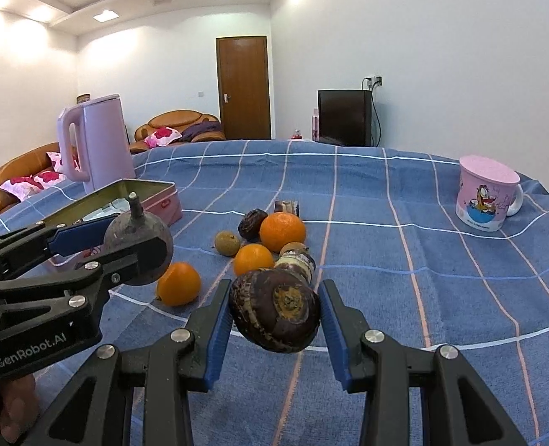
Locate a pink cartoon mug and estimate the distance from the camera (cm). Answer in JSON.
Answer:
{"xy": [485, 193], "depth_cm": 25.4}

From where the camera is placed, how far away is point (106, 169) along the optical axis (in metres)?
0.475

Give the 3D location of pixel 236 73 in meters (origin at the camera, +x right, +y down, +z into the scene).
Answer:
(-0.652, -2.550, 3.834)

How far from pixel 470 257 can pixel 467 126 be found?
1.024 m

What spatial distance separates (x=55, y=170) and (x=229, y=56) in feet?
10.614

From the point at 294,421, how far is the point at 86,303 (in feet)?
0.393

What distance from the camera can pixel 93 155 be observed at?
0.444 m

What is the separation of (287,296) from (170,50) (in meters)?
4.694

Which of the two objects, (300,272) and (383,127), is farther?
(383,127)

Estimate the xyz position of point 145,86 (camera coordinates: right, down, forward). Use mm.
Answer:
(-2178, -2279, 3488)

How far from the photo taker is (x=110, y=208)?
375mm

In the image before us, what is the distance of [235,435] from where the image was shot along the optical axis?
10.4cm

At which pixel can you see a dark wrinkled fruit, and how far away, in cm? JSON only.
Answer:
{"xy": [275, 317], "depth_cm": 9.6}

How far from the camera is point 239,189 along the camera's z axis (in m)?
0.432

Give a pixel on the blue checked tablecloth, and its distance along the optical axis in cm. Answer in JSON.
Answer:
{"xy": [460, 287], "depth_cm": 18.8}

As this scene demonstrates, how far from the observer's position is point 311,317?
4.04 inches

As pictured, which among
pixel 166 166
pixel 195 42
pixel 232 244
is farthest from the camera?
pixel 195 42

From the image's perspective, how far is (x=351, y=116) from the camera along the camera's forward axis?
1.634 meters

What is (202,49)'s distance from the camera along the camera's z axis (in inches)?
137.36

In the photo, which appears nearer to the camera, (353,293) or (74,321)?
(74,321)
